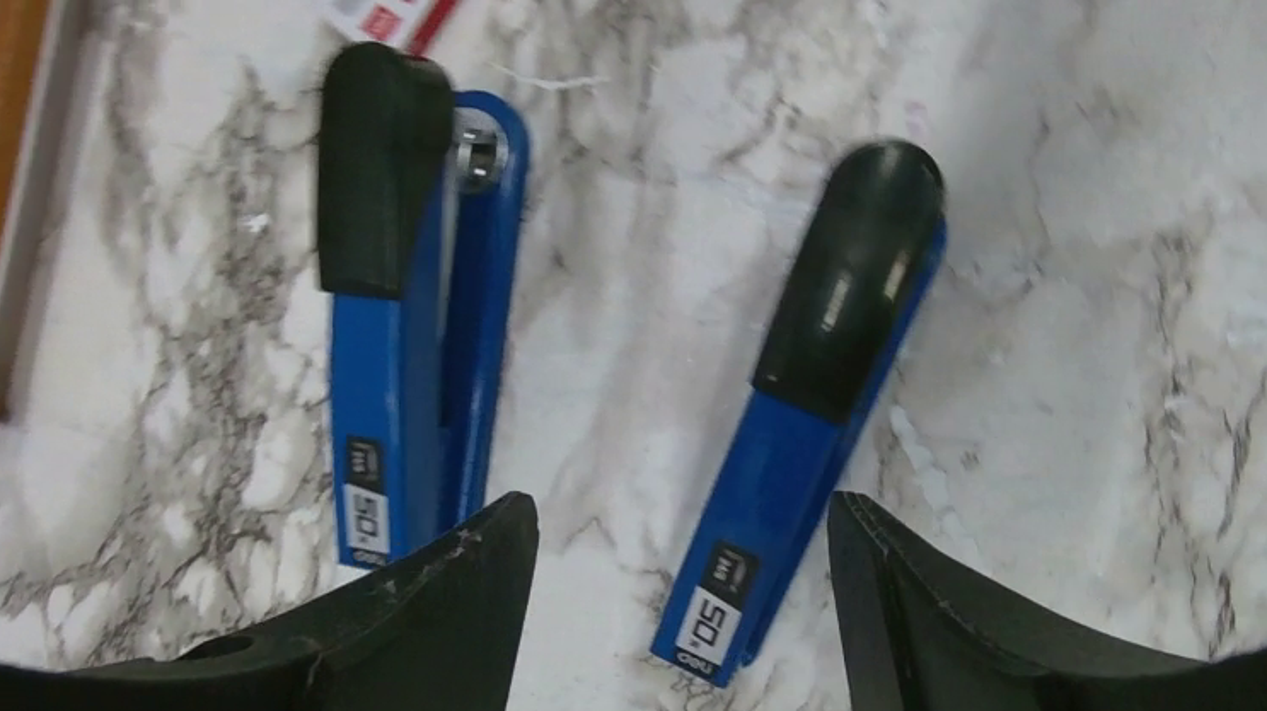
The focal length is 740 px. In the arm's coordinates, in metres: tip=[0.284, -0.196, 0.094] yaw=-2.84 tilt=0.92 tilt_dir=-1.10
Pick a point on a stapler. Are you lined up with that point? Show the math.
Stapler: at (420, 144)
Spot straight below the gripper: (722, 497)
Error right in the image ≈ -0.076 m
Error up in the image ≈ 0.092 m
Image right, in the arm's axes = (cos(yaw), sin(yaw)) = (cos(-2.84), sin(-2.84)) = (-0.955, -0.297)
Image up, in the arm's axes = (-sin(yaw), cos(yaw)) = (0.297, -0.955)
Move = error right · image right + error up · image up = -0.076 · (-0.955, -0.297) + 0.092 · (0.297, -0.955) = (0.100, -0.065) m
Goal = tip + move = (0.284, -0.196) + (0.100, -0.065) = (0.384, -0.261) m
Length of the move = √(0.100² + (-0.065)²) = 0.119 m
Lined up (within 0.02 m)? 0.119 ≥ 0.02, so no
